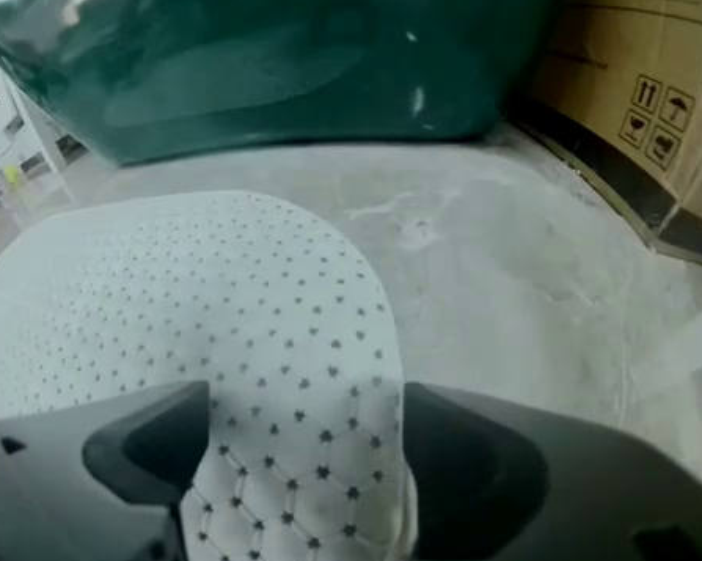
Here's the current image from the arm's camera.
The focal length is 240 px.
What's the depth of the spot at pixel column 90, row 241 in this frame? approx. 0.164 m
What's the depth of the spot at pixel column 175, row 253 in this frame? approx. 0.157 m
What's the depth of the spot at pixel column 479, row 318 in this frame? approx. 0.141 m
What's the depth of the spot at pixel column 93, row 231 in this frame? approx. 0.174 m
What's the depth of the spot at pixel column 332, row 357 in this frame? approx. 0.119 m
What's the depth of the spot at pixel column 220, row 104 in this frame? approx. 0.225 m
